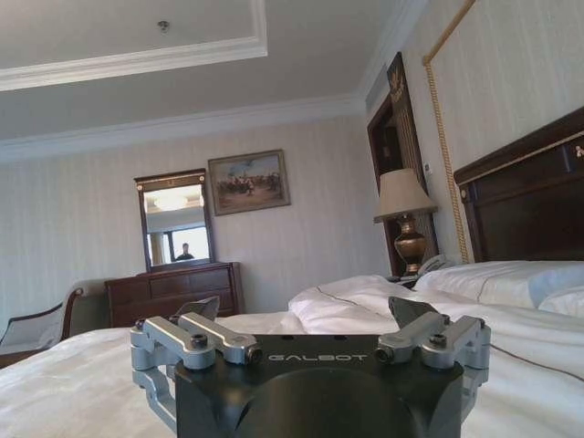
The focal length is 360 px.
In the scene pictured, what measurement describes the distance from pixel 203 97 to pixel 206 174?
0.770 m

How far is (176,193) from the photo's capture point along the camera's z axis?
3.677 m

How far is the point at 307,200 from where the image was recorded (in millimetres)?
3723

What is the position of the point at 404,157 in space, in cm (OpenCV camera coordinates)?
(93.4, -50.2, 282.9)

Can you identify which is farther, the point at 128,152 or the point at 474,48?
the point at 128,152

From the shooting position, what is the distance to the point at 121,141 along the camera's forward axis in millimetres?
3754

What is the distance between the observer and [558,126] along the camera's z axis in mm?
1255

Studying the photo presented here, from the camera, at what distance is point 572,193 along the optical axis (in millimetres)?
1265

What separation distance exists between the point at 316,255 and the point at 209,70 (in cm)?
198.7

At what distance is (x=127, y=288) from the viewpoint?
3.140 m

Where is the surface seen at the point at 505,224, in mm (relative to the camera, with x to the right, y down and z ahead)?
(1031, 21, 1674)

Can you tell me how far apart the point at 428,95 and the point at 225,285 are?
7.153 feet

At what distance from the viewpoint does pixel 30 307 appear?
3.558 metres

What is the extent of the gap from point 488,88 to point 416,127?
0.879 m

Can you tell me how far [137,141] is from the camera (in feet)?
12.329

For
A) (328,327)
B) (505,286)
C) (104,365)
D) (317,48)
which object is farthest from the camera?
(317,48)

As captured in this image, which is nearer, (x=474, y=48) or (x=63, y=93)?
(x=474, y=48)

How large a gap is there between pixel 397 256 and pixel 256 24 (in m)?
2.407

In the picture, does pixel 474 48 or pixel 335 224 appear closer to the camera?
pixel 474 48

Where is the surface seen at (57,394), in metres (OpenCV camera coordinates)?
(-0.499, 0.379, 0.767)

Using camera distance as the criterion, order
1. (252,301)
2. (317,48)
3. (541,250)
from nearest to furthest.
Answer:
1. (541,250)
2. (317,48)
3. (252,301)

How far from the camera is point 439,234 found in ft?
7.981

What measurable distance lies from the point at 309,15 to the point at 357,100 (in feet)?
4.830
